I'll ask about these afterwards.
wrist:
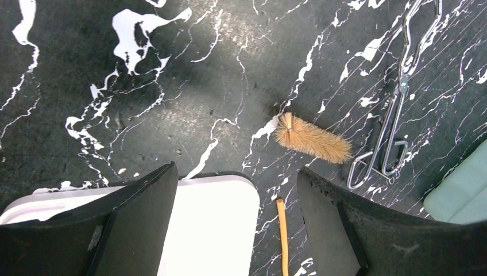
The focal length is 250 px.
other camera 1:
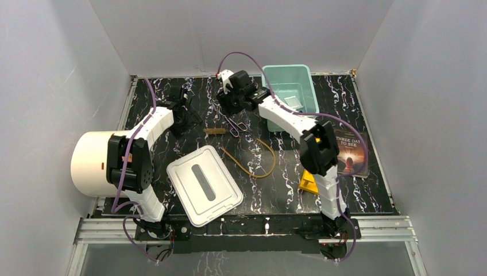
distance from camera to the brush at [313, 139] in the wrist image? That's 21.0 centimetres.
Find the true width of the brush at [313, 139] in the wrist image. It measures about 2.4 centimetres.
